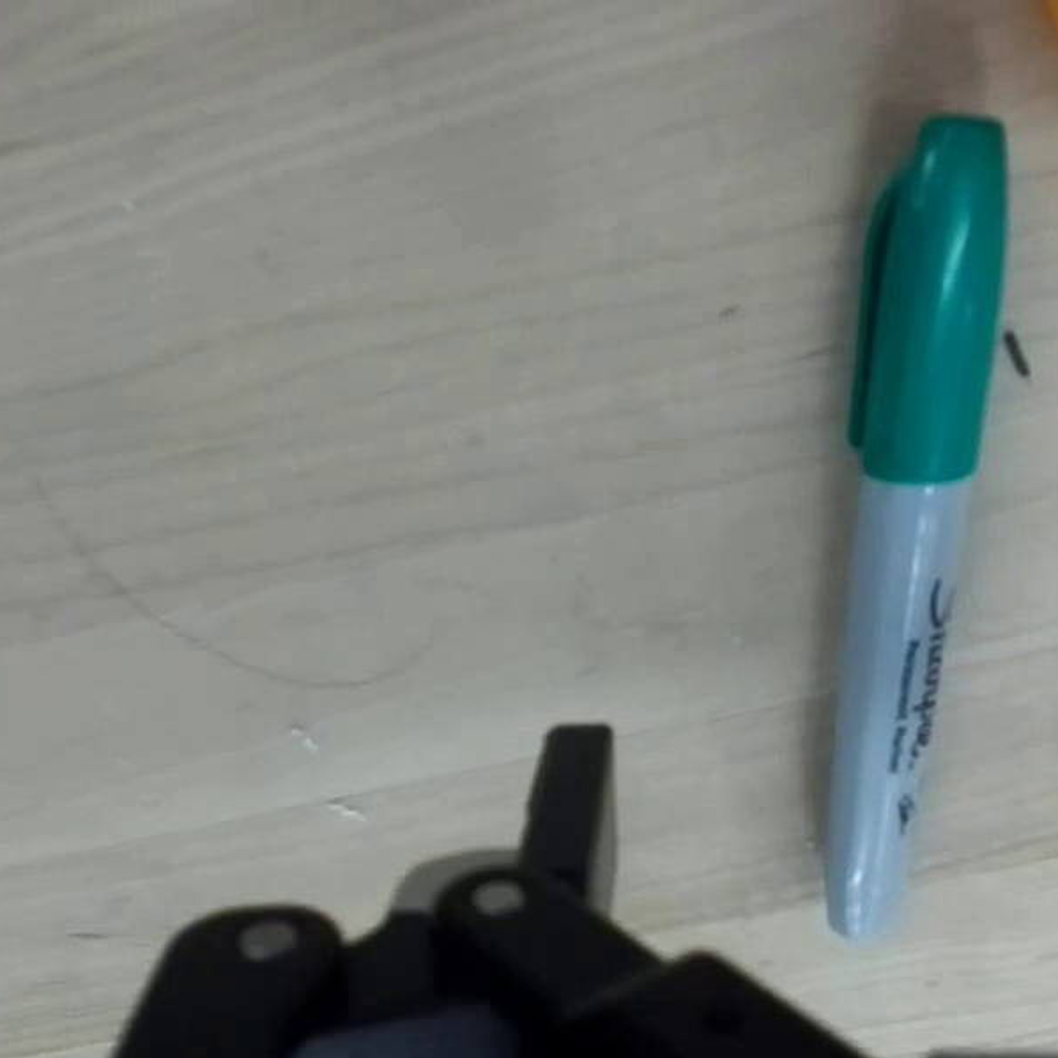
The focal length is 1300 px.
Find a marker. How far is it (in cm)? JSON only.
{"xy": [940, 209], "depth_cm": 18.2}
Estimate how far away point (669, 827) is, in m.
0.240
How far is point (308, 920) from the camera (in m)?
0.110
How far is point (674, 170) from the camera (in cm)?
19.5
